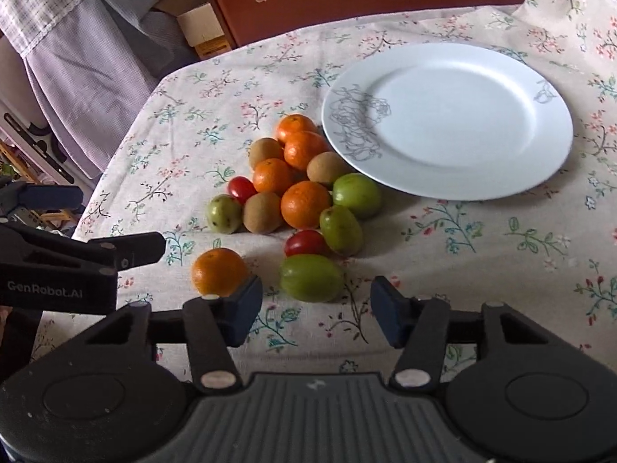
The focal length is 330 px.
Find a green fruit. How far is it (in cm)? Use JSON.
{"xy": [308, 278], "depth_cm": 17.7}
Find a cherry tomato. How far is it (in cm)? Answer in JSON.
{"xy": [308, 242], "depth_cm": 19.8}
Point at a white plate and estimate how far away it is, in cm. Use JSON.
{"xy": [448, 121], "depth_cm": 23.8}
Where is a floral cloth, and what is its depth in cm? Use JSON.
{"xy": [576, 251], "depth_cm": 15.5}
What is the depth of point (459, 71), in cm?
27.3
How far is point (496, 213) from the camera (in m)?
0.188
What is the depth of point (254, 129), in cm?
30.7
